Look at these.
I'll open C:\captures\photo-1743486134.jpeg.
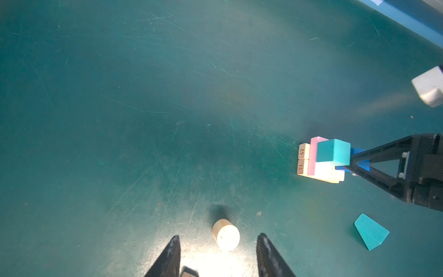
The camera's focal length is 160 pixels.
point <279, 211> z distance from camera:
9.8 inches
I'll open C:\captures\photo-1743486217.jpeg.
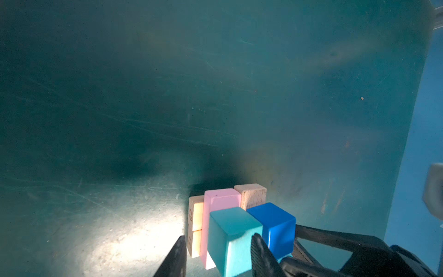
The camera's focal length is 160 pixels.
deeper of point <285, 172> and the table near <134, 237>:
point <285, 172>
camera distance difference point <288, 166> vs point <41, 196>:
4.1 inches
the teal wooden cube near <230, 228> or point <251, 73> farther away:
point <251, 73>
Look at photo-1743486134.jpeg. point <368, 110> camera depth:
12.7 inches
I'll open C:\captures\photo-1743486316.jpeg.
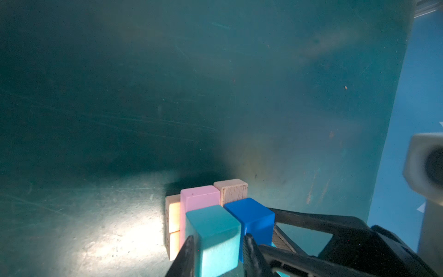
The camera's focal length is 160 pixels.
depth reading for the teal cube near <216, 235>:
3.8 inches
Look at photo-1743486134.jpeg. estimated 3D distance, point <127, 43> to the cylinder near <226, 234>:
10.9 inches
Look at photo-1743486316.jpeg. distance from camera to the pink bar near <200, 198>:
4.6 inches
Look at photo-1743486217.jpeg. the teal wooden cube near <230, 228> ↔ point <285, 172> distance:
4.9 inches
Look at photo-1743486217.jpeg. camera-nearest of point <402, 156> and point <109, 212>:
point <109, 212>
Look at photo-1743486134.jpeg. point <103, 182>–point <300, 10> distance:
17.1 inches
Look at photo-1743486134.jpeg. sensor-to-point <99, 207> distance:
7.5 inches
